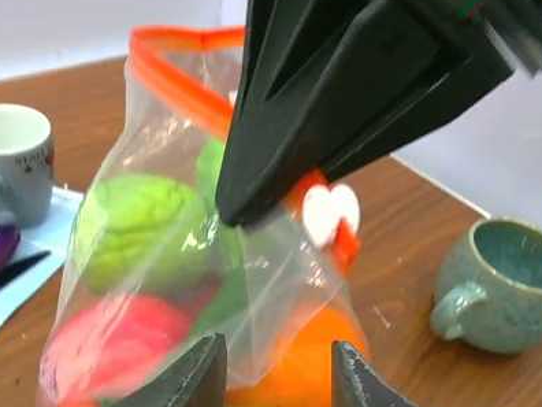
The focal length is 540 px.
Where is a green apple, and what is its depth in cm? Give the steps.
Position in the image: (141, 228)
Opposite edges: (140, 286), (143, 174)
Span in the image = √((143 - 140)² + (286 - 174)²) = 112 px
Actual span ≈ 3.9 cm
Depth = focal length × actual span / span in the image = 540 × 3.9 / 112 = 18.8 cm
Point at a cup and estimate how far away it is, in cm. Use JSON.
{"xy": [527, 293], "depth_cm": 40.3}
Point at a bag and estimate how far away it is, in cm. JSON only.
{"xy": [159, 276], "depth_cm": 18.5}
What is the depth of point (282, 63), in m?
0.14
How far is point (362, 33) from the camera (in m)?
0.11
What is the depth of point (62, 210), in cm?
48.6
